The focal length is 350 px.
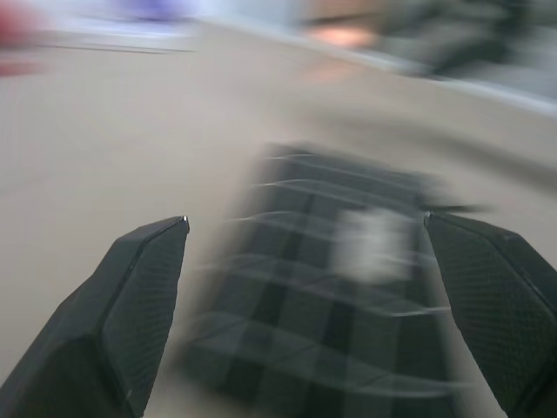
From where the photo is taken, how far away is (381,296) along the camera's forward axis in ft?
0.604

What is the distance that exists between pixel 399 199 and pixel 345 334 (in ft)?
0.447

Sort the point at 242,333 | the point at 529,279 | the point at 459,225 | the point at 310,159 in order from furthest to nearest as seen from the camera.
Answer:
the point at 310,159 → the point at 242,333 → the point at 459,225 → the point at 529,279

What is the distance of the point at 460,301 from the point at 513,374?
0.069 feet

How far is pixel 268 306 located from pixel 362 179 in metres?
0.152

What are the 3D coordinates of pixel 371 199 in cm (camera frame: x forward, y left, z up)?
(25.8, -7.1, 0.8)

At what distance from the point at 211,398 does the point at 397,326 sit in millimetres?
94

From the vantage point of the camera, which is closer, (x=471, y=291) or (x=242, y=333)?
(x=471, y=291)

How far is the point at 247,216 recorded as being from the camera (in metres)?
0.224

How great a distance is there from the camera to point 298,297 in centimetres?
17.8

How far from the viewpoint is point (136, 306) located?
0.215 ft

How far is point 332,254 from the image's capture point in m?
0.205

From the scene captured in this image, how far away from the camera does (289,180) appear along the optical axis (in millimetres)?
266

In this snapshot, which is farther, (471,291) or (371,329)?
(371,329)

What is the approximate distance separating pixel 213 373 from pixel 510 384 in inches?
4.33

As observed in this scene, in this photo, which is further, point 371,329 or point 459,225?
point 371,329

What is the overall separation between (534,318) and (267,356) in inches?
4.44

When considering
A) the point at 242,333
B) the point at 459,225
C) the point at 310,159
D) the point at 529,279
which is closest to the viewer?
the point at 529,279

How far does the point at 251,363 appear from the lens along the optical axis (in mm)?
147

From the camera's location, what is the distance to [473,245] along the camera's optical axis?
0.079 metres

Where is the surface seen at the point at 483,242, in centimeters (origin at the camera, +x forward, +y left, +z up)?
(7.5, -4.6, -0.7)

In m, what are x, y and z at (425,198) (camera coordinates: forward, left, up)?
(0.275, -0.120, 0.010)

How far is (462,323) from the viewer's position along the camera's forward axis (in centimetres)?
8.4
